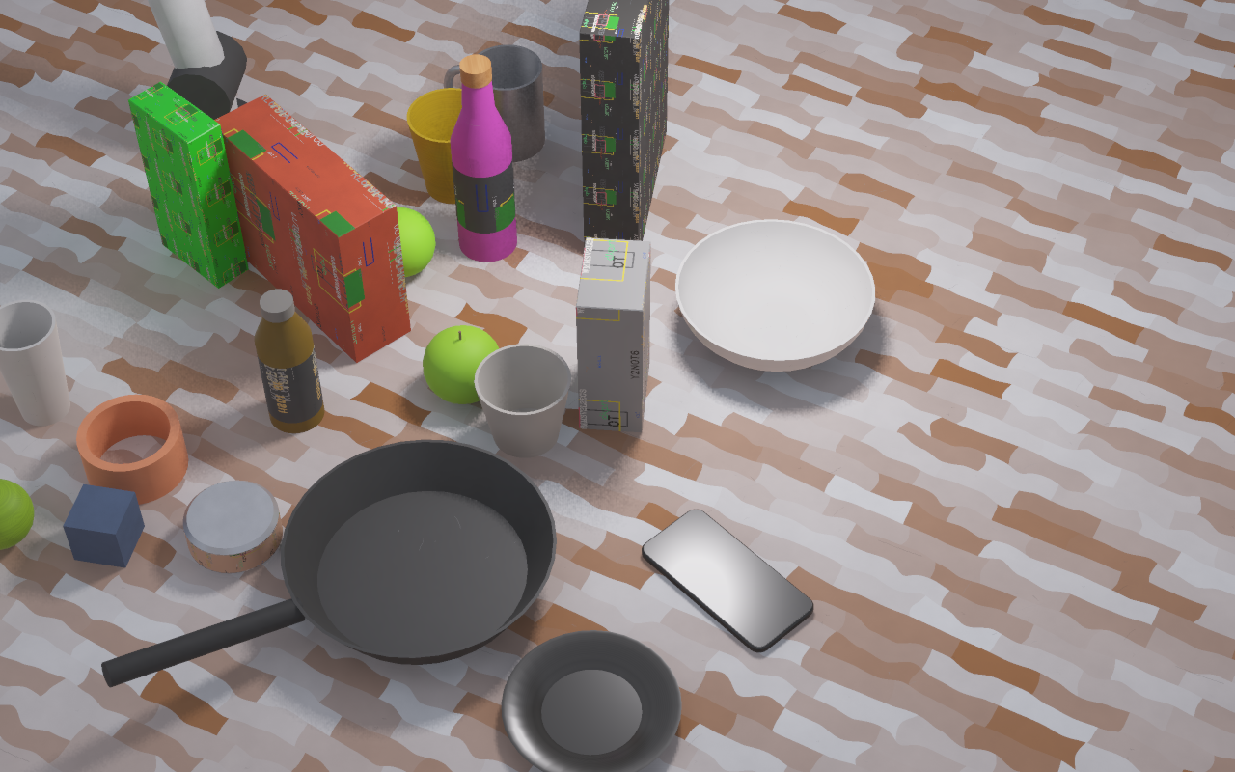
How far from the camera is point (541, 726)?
1.66 metres

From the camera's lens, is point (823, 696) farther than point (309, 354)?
No

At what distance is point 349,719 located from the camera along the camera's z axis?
5.477ft

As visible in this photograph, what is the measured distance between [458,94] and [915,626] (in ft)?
2.46

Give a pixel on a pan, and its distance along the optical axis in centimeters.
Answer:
[397, 560], 177.7 centimeters

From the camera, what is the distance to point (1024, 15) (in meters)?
2.31

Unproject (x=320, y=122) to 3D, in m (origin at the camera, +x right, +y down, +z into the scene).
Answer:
(-0.325, -0.289, 2.189)

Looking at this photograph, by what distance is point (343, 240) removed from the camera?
1827 mm

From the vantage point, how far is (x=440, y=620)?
1.73m

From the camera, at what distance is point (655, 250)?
2050 mm

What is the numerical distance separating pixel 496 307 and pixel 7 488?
19.95 inches

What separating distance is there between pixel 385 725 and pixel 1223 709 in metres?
0.70

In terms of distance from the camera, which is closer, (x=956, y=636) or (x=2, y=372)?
(x=956, y=636)

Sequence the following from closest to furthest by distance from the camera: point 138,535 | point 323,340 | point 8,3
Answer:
point 138,535
point 323,340
point 8,3

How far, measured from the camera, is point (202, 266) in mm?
2013

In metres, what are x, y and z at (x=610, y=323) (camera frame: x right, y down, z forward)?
(-0.006, -0.055, 1.776)

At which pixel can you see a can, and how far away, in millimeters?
(233, 526), 1764 millimeters

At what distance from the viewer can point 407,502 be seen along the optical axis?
1.82 m

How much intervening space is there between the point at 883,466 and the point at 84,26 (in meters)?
1.09
